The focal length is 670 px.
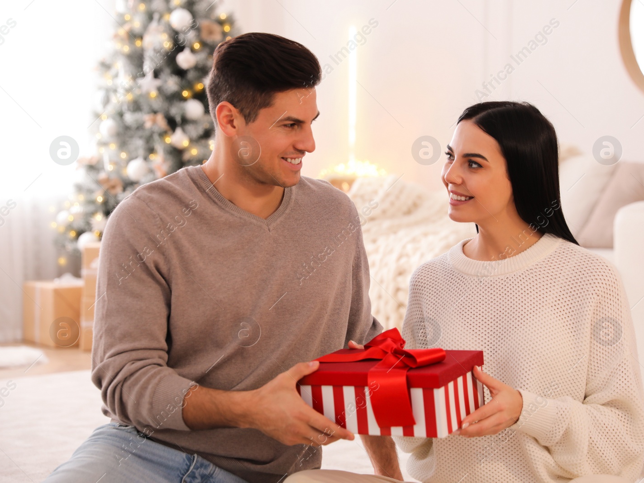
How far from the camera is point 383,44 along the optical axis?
4.96 m

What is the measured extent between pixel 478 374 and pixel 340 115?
449cm

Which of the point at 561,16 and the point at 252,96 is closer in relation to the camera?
the point at 252,96

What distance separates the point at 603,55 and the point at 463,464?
2.91 meters

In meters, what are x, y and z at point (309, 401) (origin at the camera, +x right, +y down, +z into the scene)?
(-0.02, 0.25, 1.03)

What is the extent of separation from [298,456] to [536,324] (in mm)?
525

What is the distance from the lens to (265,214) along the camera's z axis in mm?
1379

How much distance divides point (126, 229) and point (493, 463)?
2.60ft

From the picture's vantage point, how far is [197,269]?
4.14ft

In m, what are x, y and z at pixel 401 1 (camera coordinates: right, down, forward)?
(0.57, -1.72, 4.75)

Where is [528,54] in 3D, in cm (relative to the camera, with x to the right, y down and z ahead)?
(120, -109, 383)

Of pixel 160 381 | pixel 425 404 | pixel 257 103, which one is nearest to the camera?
pixel 425 404

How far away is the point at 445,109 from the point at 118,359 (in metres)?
3.68

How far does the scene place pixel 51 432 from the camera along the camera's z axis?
2390mm

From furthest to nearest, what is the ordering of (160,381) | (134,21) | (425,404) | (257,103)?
1. (134,21)
2. (257,103)
3. (160,381)
4. (425,404)

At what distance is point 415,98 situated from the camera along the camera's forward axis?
470 centimetres

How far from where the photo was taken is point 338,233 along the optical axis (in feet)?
4.70

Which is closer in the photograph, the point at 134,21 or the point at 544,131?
the point at 544,131

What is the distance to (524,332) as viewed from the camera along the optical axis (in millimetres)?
1185

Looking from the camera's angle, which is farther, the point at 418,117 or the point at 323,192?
the point at 418,117

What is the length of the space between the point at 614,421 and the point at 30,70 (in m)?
4.45

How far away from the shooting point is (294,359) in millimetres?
1296

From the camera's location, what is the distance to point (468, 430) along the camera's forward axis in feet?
3.28
